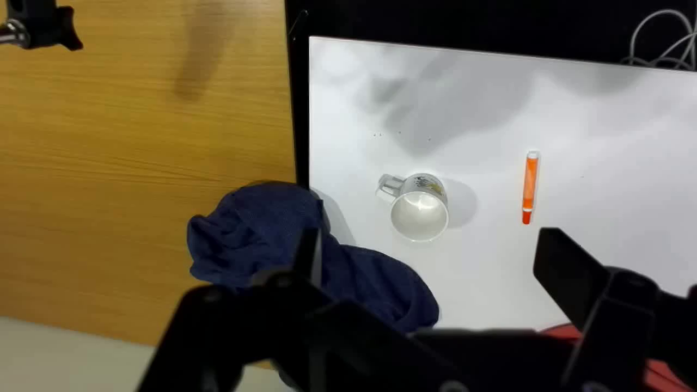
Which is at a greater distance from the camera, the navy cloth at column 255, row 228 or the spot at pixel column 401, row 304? the spot at pixel column 401, row 304
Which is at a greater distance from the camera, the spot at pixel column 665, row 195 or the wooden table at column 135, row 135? the wooden table at column 135, row 135
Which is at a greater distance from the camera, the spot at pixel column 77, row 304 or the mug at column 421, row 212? the spot at pixel column 77, row 304
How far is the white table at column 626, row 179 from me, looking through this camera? 63.0 cm
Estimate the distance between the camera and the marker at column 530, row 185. 65.3 cm
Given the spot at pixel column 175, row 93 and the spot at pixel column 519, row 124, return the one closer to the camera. the spot at pixel column 519, row 124
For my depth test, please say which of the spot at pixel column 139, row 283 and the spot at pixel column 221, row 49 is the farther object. the spot at pixel column 139, row 283
